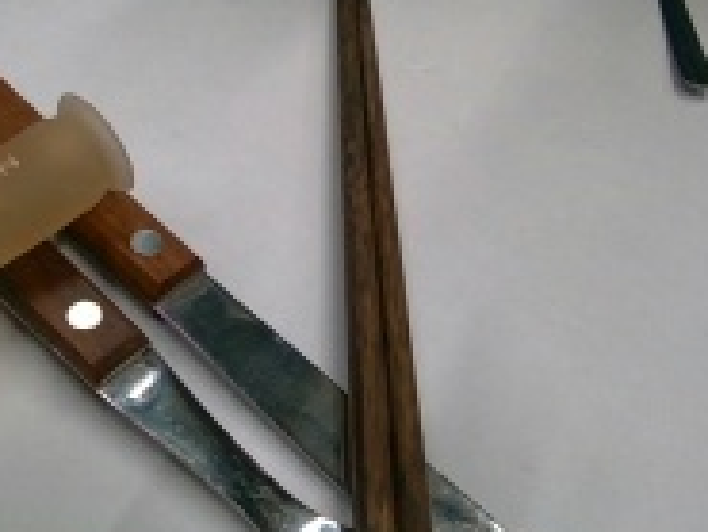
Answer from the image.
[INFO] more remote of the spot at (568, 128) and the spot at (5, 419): the spot at (568, 128)
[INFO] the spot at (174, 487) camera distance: 134mm
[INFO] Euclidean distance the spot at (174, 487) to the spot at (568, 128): 137mm
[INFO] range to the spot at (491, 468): 149mm
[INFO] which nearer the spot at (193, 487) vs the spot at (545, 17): the spot at (193, 487)
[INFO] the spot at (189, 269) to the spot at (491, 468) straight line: 65mm
